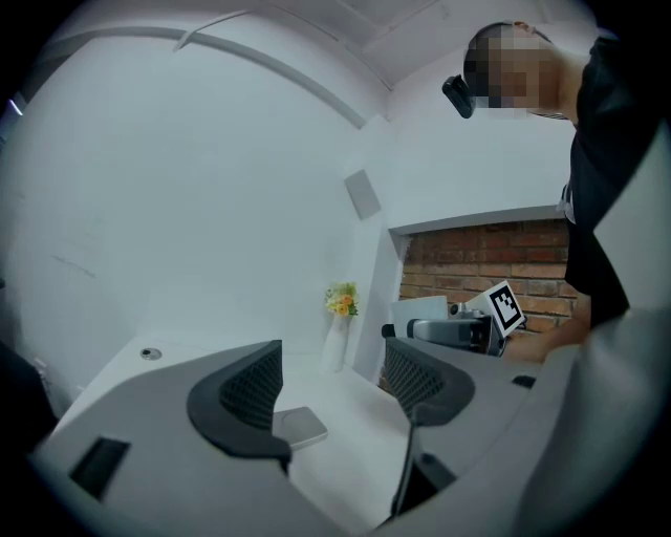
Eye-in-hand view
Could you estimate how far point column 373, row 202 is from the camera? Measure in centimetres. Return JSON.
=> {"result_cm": 71.1}
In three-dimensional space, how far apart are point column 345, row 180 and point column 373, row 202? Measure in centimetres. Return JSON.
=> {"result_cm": 19.0}
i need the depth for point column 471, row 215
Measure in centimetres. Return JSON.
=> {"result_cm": 44.4}
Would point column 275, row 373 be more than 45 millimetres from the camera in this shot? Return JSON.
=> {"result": true}
